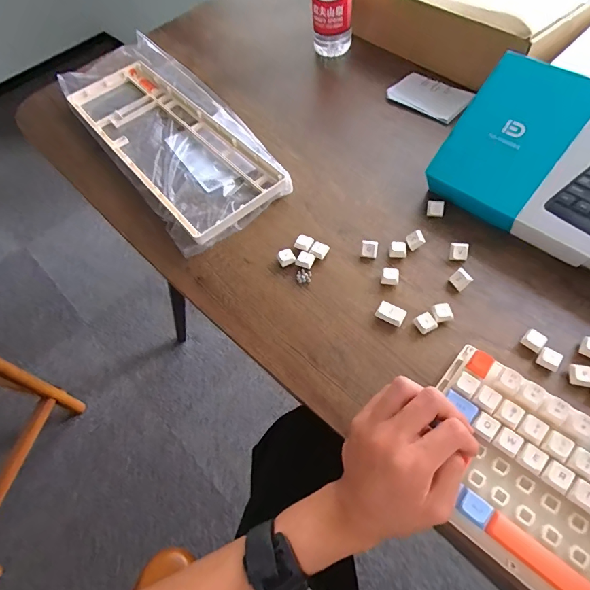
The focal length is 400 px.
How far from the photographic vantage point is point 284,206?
0.50 m

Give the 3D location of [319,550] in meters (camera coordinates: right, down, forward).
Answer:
(0.018, 0.193, 0.302)

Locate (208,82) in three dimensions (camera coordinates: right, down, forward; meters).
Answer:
(-0.145, -0.355, 0.666)

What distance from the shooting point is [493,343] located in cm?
38.0

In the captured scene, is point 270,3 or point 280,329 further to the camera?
point 270,3

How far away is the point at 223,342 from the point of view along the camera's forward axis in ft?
4.18

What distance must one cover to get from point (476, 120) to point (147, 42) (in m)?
0.58

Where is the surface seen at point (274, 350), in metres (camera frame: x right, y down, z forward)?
(-0.021, 0.057, 0.412)

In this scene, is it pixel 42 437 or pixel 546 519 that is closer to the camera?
pixel 546 519

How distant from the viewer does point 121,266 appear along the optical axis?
150.9cm

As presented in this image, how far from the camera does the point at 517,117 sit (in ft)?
1.38

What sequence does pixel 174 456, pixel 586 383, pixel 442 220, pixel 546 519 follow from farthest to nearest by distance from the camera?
pixel 174 456 > pixel 442 220 > pixel 586 383 > pixel 546 519

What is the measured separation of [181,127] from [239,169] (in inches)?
5.68

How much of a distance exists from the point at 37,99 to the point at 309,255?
59.1 centimetres

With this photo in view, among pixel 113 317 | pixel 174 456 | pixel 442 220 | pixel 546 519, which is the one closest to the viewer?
pixel 546 519

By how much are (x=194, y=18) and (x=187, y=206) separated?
0.55 meters

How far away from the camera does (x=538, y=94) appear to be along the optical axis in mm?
415

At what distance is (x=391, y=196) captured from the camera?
0.49 m

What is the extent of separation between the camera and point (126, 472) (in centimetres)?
110.9

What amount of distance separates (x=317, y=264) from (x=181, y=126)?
335mm

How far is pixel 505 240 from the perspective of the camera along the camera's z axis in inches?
17.53

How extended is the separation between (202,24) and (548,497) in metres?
0.93

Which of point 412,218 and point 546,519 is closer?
point 546,519
